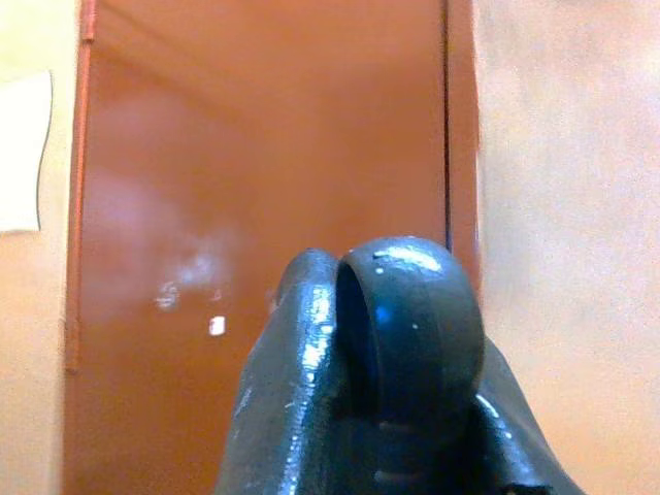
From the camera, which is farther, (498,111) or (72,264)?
(72,264)

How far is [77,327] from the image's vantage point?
85.9cm

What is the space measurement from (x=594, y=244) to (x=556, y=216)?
0.057 m

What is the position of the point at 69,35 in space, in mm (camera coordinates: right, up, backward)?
(-608, 475, -960)

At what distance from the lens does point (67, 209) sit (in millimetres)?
933

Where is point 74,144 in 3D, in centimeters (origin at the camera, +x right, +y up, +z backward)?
(-56.2, 20.9, -90.4)

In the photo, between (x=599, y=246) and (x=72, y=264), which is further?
(x=72, y=264)

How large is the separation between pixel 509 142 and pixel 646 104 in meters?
0.156

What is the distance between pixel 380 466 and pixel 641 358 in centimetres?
56.0

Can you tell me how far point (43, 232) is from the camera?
0.945 metres

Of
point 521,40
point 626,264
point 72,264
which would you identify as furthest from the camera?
point 72,264

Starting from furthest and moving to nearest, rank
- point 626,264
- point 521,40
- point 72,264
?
1. point 72,264
2. point 521,40
3. point 626,264

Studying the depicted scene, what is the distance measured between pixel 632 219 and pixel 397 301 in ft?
1.878

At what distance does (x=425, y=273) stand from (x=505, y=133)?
0.580 metres

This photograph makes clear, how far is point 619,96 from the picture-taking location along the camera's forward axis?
51.9 centimetres

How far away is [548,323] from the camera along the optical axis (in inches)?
21.09

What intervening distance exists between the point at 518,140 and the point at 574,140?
0.222ft

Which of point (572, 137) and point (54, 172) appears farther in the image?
point (54, 172)

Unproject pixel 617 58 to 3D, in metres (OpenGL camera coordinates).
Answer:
(0.363, 0.230, -0.525)

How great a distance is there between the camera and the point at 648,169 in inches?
19.72

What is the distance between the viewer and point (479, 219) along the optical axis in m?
0.576

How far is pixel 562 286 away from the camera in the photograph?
53.2cm

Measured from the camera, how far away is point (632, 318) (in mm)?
492
